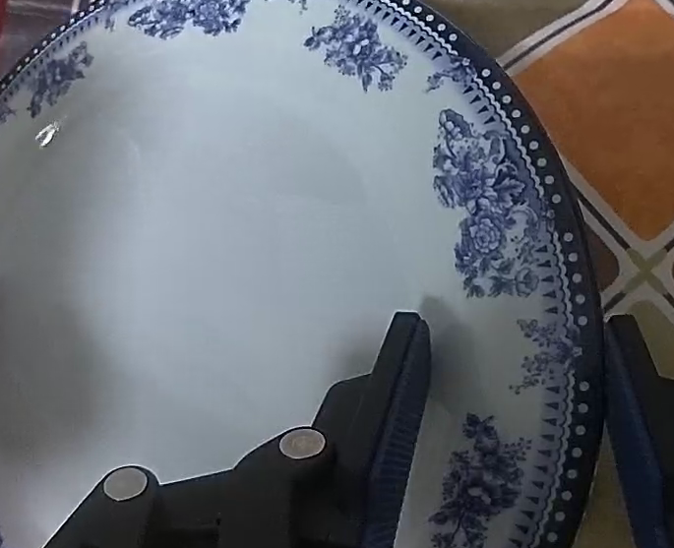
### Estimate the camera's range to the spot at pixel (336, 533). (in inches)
2.9 inches

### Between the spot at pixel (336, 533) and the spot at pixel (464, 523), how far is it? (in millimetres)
40 millimetres

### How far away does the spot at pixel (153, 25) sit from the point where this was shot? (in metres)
0.158 metres

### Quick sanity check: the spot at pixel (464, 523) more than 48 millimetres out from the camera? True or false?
true

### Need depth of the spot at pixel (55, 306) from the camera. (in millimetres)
156 millimetres

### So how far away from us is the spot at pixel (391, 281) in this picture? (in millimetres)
125 millimetres

